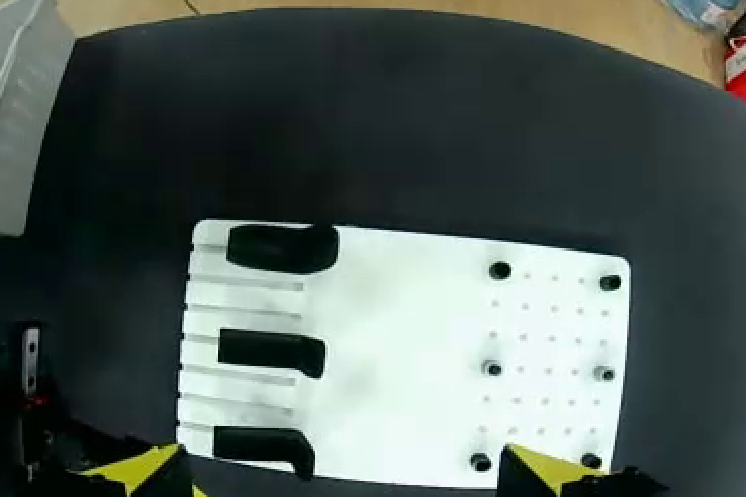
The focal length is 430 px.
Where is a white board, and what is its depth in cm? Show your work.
Pixel: (409, 312)
Edge pixels: (391, 481), (414, 235)
Span in pixels = √((414 − 391)² + (481 − 235)²) = 247 px
Real span ≈ 15.4 cm
Depth = focal length × real span ÷ span in pixels = 430 × 15.4 ÷ 247 = 26.8 cm
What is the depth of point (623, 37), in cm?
103.6
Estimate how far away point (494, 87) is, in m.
0.270
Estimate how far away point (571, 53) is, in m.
0.268
